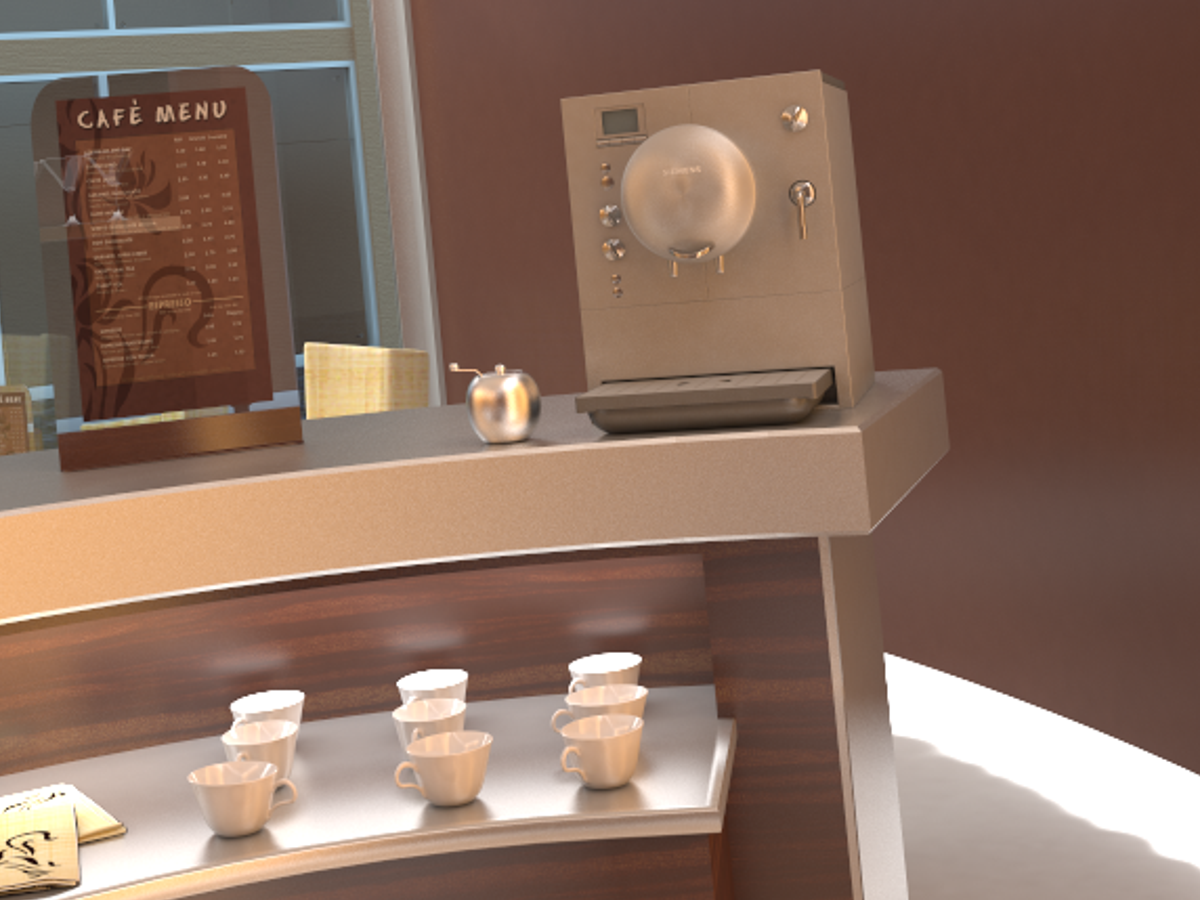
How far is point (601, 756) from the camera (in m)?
1.600
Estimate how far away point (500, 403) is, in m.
1.815
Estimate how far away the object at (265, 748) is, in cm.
171.2
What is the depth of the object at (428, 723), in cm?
173.7
